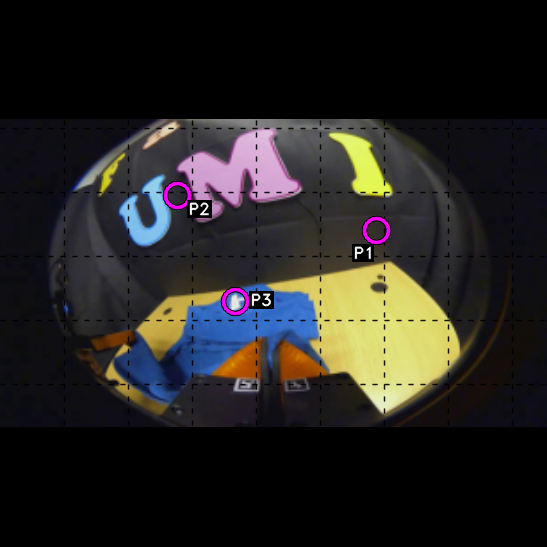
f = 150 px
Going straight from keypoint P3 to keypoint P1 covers 22.3 inches.
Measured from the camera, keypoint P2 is 14.3 inches away.
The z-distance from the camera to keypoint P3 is 19.4 inches.
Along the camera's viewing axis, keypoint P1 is 15.9 inches out.
